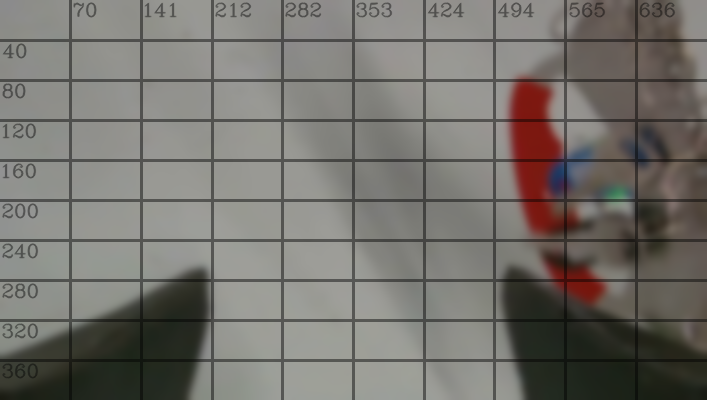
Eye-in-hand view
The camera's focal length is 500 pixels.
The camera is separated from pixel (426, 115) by 37.2 centimeters.
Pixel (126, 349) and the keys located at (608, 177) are 19.2 centimeters apart.
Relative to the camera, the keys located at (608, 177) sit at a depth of 20.7 centimeters.
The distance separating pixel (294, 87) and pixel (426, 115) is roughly 9.9 centimeters.
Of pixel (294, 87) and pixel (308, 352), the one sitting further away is pixel (294, 87).
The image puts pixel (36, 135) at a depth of 29.5 centimeters.
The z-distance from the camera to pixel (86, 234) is 28.0 centimeters.
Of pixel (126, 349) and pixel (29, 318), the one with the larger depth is pixel (29, 318).
